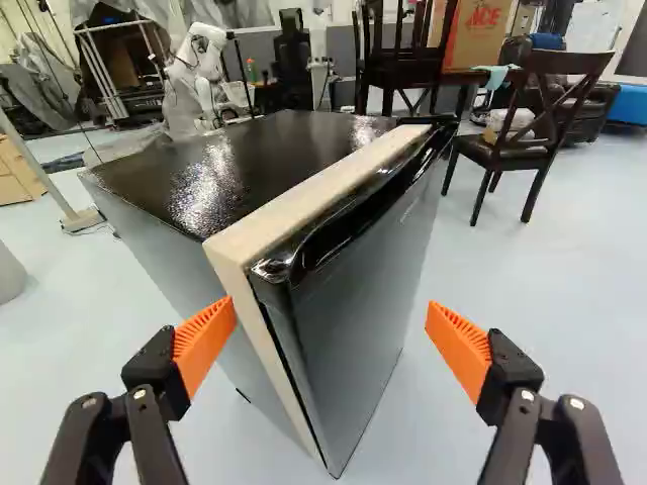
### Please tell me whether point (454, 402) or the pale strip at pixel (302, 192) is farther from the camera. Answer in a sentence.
Of point (454, 402) and the pale strip at pixel (302, 192), the one farther from the camera is point (454, 402).

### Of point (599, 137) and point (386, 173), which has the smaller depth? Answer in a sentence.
Of point (599, 137) and point (386, 173), nearest the camera position is point (386, 173).

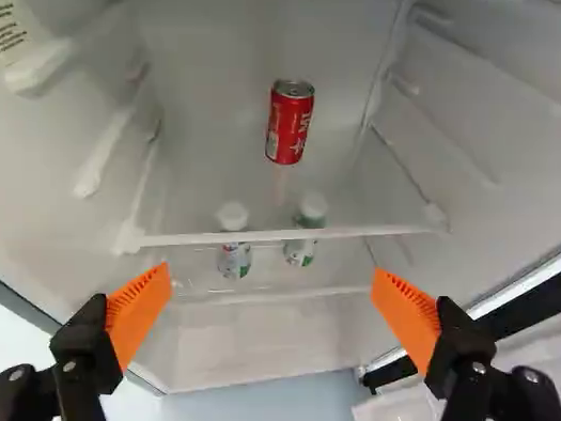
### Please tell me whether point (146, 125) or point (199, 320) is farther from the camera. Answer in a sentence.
Of point (146, 125) and point (199, 320), the one farther from the camera is point (199, 320).

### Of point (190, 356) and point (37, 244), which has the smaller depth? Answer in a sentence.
Of point (190, 356) and point (37, 244), nearest the camera position is point (37, 244).

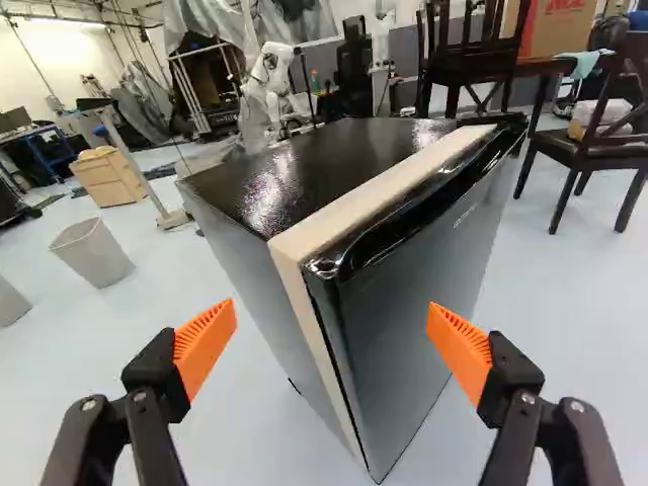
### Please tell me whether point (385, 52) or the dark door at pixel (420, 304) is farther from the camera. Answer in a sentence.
Of point (385, 52) and the dark door at pixel (420, 304), the one farther from the camera is point (385, 52).

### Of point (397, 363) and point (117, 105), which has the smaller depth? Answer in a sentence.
Of point (397, 363) and point (117, 105), nearest the camera position is point (397, 363).

